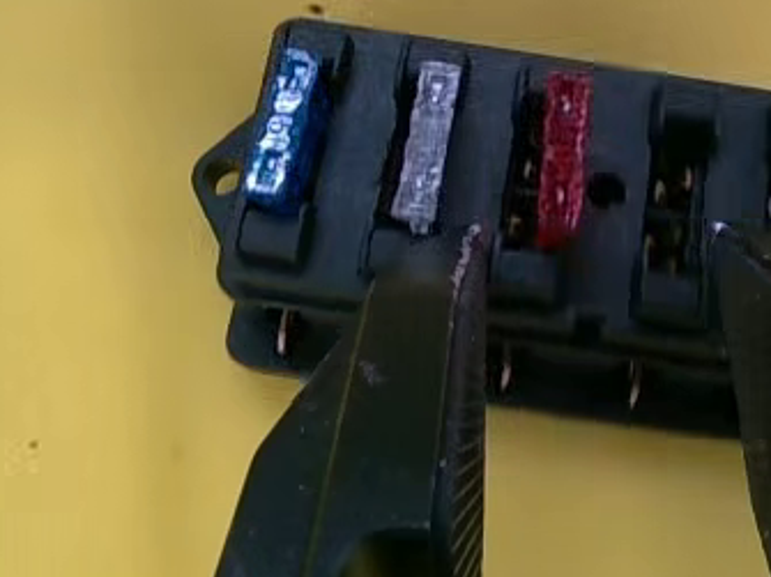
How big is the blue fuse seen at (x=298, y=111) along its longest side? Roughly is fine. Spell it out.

Twenty-one millimetres.

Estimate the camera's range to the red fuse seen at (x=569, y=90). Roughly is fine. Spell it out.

One hundred seventeen millimetres.

